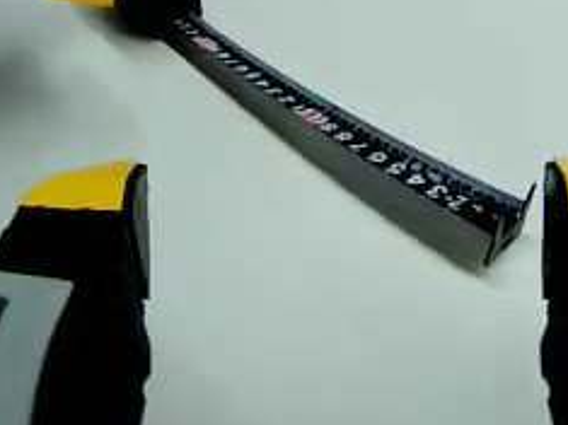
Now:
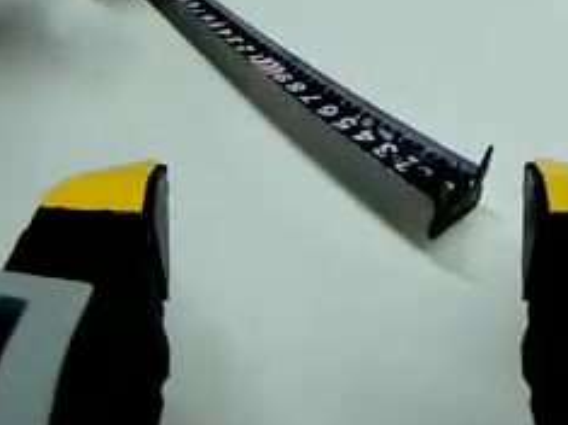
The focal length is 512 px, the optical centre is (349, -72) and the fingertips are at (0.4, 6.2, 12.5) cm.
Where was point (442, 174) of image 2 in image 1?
[490, 209]
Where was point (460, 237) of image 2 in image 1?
[508, 264]
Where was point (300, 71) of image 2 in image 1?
[345, 120]
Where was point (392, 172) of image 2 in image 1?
[449, 212]
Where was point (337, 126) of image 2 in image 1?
[389, 173]
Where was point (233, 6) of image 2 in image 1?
[262, 56]
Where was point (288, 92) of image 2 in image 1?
[336, 142]
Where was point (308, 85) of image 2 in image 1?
[354, 134]
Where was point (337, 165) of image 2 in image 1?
[392, 210]
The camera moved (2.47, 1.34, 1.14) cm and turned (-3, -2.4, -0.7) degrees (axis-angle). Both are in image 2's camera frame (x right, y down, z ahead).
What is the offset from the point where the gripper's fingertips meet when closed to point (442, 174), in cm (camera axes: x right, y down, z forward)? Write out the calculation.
In image 1: (490, 209)
Lens distortion: too large to triangulate
Estimated depth ≈ 13.6 cm
Right of the camera ≈ 2.7 cm
Down from the camera ≈ 7.2 cm
From the fingertips = (right, down, depth) − fingertips = (2.7, 7.2, 13.6) − (0.4, 6.2, 12.5) = (2.3, 1.0, 1.1) cm
Between the fingers? maybe
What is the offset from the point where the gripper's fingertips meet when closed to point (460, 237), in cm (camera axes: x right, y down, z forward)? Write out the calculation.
In image 1: (508, 264)
Lens distortion: too large to triangulate
Estimated depth ≈ 13.1 cm
Right of the camera ≈ 3.3 cm
Down from the camera ≈ 9.3 cm
From the fingertips = (right, down, depth) − fingertips = (3.3, 9.3, 13.1) − (0.4, 6.2, 12.5) = (2.9, 3.1, 0.6) cm
Between the fingers? no
